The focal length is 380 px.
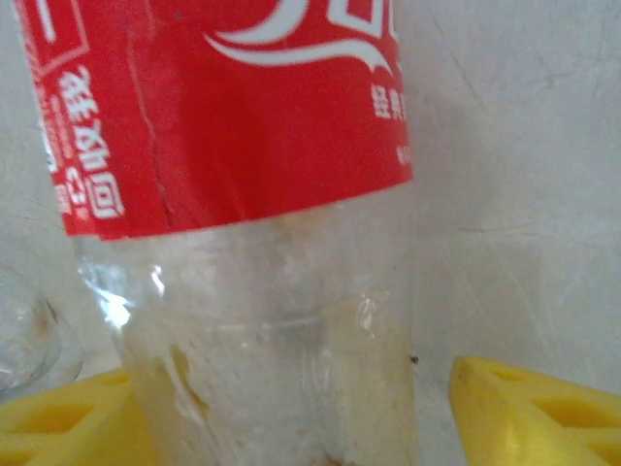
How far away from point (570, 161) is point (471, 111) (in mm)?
25

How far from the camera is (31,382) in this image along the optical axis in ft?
0.492

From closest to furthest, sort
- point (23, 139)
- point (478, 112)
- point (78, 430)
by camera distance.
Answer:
point (78, 430)
point (478, 112)
point (23, 139)

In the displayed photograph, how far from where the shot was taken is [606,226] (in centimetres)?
8.8

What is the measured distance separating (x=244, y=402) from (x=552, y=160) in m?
0.086

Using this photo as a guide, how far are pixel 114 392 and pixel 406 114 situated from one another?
8.9 cm

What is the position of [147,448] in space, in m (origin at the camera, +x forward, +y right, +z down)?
(0.077, -0.032, 0.044)

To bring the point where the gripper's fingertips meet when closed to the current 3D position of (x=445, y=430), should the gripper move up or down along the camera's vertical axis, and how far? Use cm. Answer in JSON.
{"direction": "down", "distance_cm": 2.2}

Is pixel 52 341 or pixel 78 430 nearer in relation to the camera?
pixel 78 430

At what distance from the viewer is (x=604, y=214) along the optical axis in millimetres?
88

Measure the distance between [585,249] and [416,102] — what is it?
5.4cm

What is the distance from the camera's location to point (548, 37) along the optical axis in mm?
84

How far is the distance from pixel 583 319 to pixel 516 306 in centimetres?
1.6

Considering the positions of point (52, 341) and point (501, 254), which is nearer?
point (501, 254)

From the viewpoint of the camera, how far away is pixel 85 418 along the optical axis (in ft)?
0.208

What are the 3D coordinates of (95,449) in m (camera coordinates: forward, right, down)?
(0.060, -0.033, 0.034)

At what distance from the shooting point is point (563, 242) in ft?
0.300

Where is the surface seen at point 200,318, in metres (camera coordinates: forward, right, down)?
(0.066, -0.018, 0.015)

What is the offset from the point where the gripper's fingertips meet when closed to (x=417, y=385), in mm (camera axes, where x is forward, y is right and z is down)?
(16, 31, 8)

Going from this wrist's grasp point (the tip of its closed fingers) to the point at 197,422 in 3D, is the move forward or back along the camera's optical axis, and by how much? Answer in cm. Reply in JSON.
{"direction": "back", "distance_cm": 2.7}

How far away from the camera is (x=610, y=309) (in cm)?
9.2

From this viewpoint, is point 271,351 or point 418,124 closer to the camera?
point 271,351

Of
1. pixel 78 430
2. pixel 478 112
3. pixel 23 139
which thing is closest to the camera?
pixel 78 430

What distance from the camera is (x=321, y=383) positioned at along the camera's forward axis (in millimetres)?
68

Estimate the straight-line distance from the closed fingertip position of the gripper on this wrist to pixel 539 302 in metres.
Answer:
0.060

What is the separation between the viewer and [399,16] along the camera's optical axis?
0.296 feet

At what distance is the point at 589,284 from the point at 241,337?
0.085 metres
